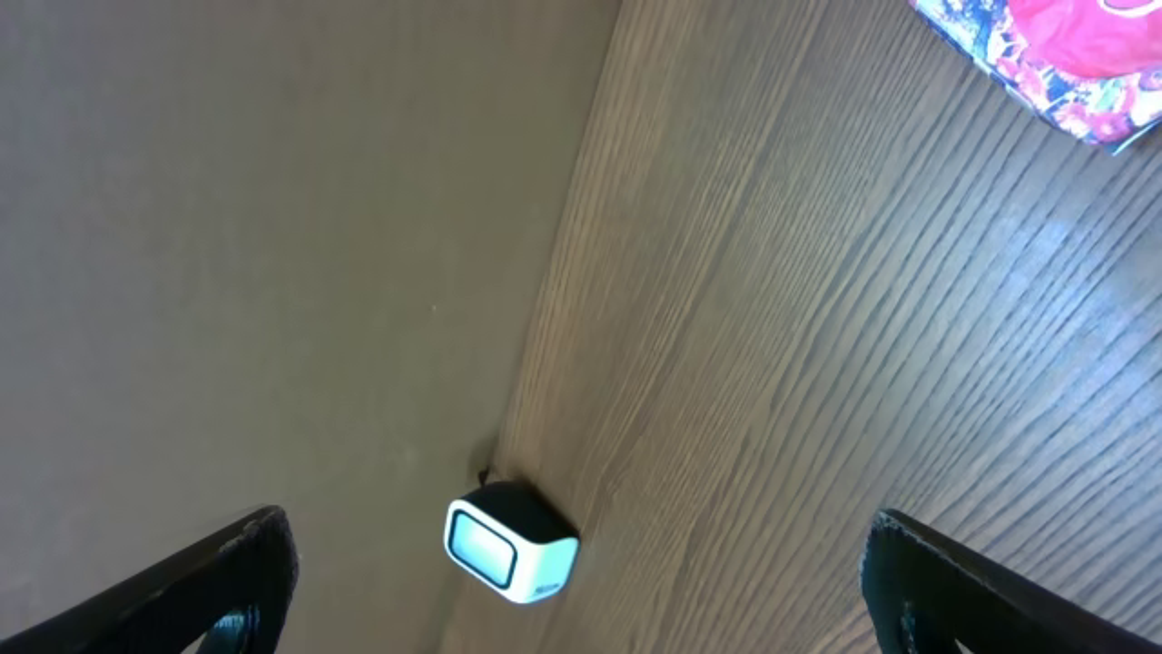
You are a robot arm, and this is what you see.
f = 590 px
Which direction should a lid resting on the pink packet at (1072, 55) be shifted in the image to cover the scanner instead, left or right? left
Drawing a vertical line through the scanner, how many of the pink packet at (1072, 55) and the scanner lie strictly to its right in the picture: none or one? one
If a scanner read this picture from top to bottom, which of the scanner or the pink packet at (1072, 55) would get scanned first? the pink packet
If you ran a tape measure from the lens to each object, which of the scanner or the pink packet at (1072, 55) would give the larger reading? the scanner
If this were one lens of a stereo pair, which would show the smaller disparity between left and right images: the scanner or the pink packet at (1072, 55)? the scanner
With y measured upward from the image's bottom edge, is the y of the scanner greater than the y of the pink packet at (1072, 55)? no
